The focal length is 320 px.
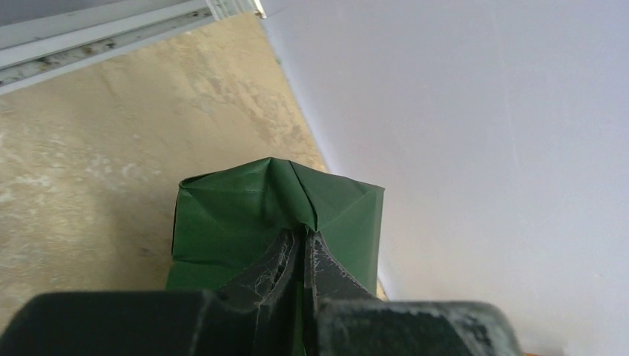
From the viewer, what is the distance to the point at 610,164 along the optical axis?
0.32m

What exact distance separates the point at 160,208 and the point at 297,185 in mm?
158

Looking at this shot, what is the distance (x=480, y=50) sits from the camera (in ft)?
1.04

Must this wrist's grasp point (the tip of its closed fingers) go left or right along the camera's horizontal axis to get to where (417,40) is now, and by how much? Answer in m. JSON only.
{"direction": "right", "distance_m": 0.112}

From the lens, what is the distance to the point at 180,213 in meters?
0.16

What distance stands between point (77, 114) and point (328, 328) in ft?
0.84

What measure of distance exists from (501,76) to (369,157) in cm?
18.7

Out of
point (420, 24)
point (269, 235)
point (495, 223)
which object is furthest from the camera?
point (495, 223)

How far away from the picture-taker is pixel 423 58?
1.135 ft

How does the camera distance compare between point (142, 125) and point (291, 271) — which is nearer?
point (291, 271)

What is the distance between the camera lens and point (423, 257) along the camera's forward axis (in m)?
0.51

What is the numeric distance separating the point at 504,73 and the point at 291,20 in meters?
0.25

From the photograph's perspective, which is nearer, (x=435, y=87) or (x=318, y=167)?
(x=435, y=87)

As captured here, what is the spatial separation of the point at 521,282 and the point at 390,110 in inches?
12.44

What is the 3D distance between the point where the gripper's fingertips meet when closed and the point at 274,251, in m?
0.04

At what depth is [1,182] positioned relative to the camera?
0.18 metres

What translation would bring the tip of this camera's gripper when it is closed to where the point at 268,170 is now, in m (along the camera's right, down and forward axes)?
(-0.019, -0.030, 0.014)

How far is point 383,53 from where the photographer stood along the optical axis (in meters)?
0.36

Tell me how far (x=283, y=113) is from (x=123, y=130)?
196mm

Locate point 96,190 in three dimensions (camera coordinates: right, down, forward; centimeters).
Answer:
(-15.6, 0.7, 22.1)

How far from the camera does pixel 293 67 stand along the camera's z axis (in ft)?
1.38

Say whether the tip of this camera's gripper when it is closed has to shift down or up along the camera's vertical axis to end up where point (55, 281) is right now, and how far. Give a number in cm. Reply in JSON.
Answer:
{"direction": "down", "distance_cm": 3.9}

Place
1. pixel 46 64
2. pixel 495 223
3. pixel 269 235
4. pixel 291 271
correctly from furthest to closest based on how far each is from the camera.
pixel 495 223 > pixel 46 64 > pixel 269 235 > pixel 291 271

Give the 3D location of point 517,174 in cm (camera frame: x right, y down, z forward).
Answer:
(23.3, -0.8, 37.2)

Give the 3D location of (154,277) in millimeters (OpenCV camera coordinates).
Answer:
(-129, 76, 249)

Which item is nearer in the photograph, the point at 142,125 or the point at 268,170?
the point at 268,170

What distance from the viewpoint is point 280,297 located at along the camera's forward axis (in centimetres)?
7.4
